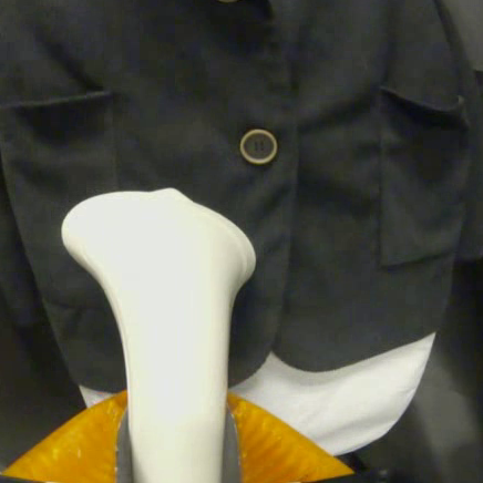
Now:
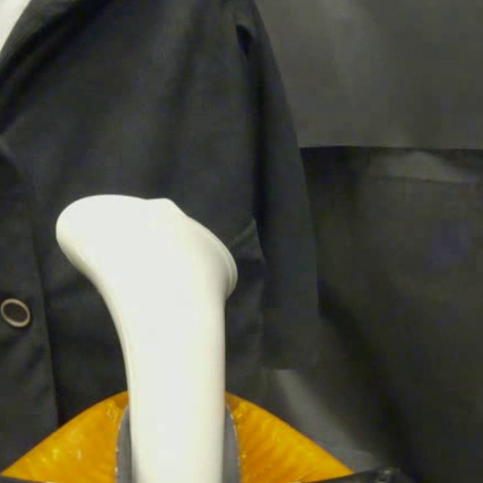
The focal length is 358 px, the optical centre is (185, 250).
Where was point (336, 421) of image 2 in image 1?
[452, 350]
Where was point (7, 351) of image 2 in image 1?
[239, 193]
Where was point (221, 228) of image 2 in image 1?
[435, 95]
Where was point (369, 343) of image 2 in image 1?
out of view
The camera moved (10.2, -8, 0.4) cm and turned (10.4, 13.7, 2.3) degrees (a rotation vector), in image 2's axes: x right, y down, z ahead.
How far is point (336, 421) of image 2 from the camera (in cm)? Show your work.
Same point in image 1: (452, 350)
Lens distortion: too large to triangulate
Depth ≈ 58.4 cm
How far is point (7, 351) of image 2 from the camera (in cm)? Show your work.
Same point in image 1: (239, 193)
Lens distortion: too large to triangulate
Depth ≈ 21.3 cm
